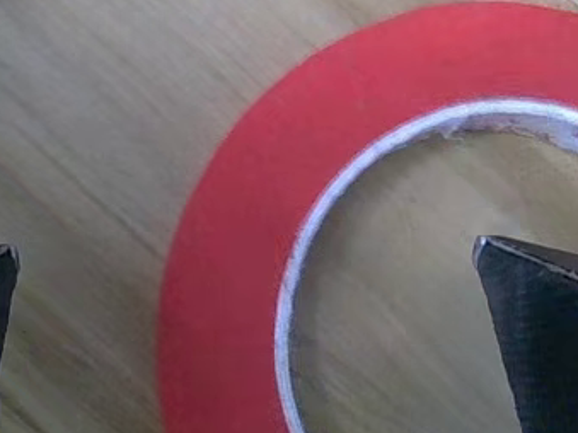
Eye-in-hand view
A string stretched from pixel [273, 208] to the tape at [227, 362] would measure 2.7 cm.
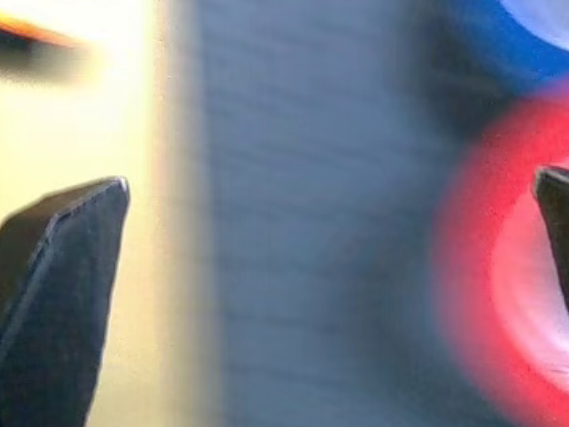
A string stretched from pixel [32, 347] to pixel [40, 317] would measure 0.3 cm.
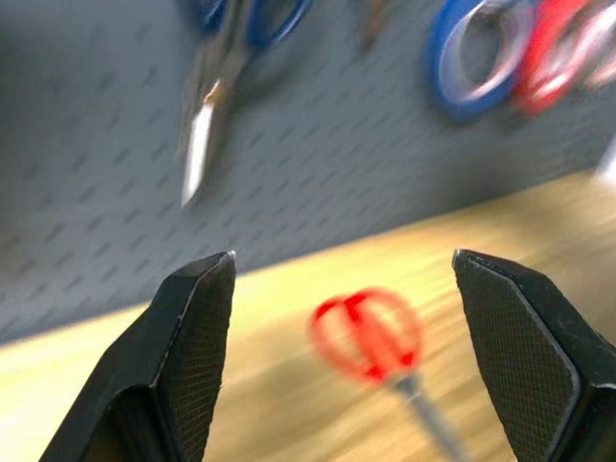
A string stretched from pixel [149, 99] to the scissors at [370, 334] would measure 24.0 cm.
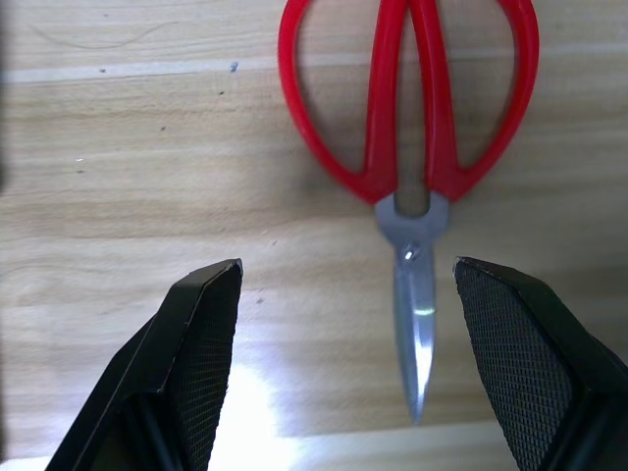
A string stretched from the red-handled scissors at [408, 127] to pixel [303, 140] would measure 4.0 cm.
